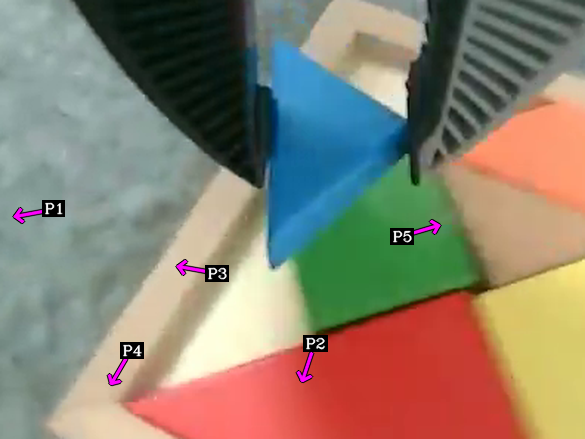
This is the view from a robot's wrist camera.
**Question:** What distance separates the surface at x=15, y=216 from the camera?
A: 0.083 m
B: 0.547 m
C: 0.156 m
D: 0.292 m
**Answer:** C: 0.156 m

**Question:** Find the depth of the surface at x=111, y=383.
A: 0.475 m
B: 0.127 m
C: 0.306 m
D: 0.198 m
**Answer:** B: 0.127 m

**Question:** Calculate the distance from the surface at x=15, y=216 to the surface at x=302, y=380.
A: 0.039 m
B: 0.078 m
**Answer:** B: 0.078 m

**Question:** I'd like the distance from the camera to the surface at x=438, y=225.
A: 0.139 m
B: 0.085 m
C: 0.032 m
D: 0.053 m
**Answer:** A: 0.139 m

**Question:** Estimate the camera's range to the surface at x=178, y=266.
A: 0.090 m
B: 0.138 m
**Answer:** B: 0.138 m

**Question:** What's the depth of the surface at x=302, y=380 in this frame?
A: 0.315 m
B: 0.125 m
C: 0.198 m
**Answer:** B: 0.125 m

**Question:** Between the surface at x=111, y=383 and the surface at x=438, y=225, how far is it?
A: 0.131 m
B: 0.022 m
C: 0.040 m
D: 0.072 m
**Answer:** D: 0.072 m

